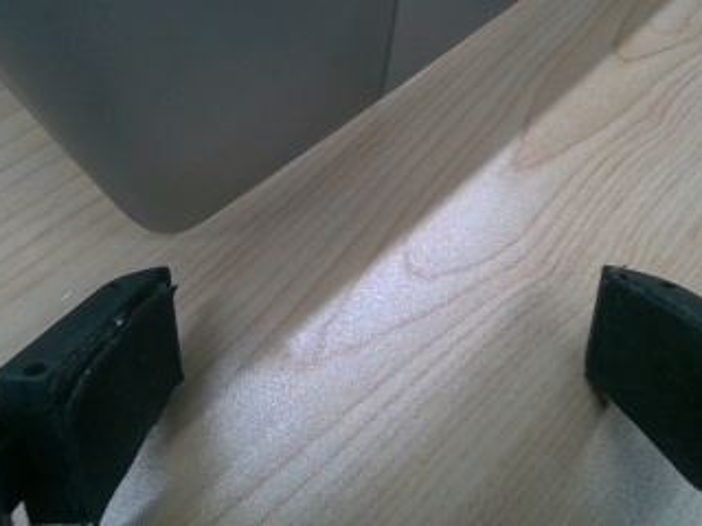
Question: Distance from camera to pixel 595,283: does it exceed 45 millimetres?
A: Yes B: No
Answer: A

Question: Distance from camera to pixel 360,478: does it exceed 40 millimetres?
A: No B: Yes
Answer: B

Question: Distance from camera to pixel 312,375: does it exceed 150 millimetres?
A: Yes B: No
Answer: B

